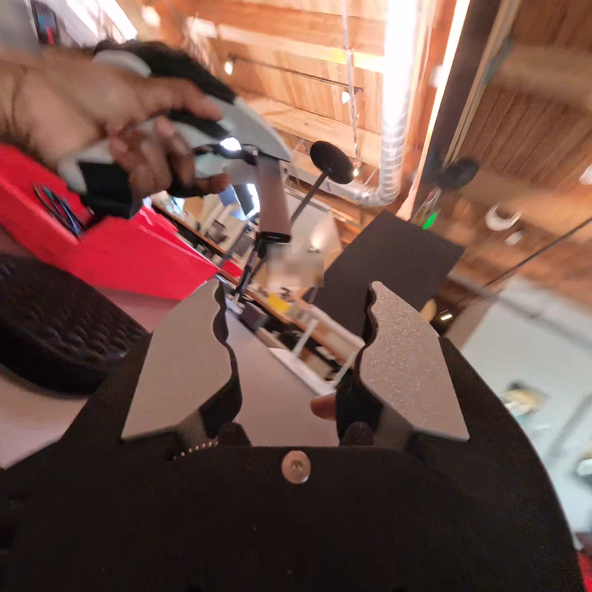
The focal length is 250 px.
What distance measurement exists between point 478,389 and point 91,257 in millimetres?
387

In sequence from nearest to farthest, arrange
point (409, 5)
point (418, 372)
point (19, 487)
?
point (418, 372), point (19, 487), point (409, 5)

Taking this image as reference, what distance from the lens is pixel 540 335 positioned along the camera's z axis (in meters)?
3.97

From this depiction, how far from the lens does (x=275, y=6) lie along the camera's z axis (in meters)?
2.79

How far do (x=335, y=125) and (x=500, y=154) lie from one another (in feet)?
7.11

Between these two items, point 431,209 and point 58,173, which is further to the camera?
point 431,209

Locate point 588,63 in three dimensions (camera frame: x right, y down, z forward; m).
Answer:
(2.025, -1.607, 1.720)

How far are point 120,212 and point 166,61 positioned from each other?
0.10m

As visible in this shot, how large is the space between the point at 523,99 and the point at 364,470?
3.39 meters

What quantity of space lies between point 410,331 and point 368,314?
1.7cm

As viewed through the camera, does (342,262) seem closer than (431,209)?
Yes

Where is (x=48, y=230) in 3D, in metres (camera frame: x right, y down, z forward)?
(-0.281, -0.074, 0.282)

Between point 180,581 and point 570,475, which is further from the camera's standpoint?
point 570,475

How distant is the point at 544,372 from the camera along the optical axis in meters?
3.87

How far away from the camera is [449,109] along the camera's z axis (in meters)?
1.71

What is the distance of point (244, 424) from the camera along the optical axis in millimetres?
277

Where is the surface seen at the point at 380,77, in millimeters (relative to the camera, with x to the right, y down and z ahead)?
(950, -2445, 2776)

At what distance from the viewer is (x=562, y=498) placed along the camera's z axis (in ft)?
11.44

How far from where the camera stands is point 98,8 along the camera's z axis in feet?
13.69

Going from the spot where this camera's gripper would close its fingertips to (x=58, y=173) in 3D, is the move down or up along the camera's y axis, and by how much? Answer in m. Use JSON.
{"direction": "up", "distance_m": 0.064}

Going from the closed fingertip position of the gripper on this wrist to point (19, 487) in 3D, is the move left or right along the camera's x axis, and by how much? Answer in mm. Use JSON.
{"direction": "left", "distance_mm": 112}

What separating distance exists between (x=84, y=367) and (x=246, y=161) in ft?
0.65

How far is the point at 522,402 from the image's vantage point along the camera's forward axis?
387.8 cm

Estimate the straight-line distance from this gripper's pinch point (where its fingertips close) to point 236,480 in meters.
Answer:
0.11

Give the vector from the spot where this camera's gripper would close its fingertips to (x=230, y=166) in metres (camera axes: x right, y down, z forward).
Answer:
(-0.055, -0.101, 0.063)

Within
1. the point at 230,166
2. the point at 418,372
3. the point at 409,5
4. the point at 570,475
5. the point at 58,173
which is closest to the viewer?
the point at 418,372

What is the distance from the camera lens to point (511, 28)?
6.095 feet
